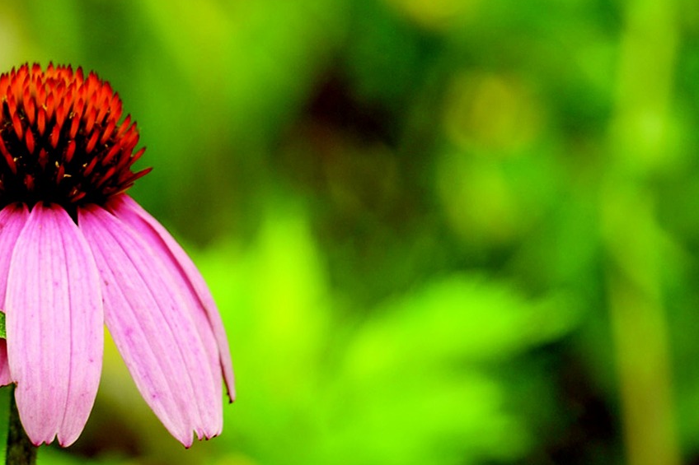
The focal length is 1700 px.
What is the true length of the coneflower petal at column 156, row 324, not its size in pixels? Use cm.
The longest side of the coneflower petal at column 156, row 324 is approximately 4.0 centimeters.

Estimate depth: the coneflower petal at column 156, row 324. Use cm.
The distance from the camera to the coneflower petal at column 156, row 324 is 26.9 centimeters.

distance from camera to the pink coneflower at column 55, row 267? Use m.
From where the picture was taken, the pink coneflower at column 55, row 267 is about 0.262 meters away.

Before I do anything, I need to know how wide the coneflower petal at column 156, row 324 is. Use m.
Measured across, the coneflower petal at column 156, row 324 comes to 0.015 meters.

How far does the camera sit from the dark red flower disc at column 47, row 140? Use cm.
From the lens, the dark red flower disc at column 47, row 140 is about 28.8 centimeters away.

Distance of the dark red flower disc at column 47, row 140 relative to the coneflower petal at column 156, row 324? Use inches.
A straight line from the coneflower petal at column 156, row 324 to the dark red flower disc at column 47, row 140 would be 1.6 inches long.

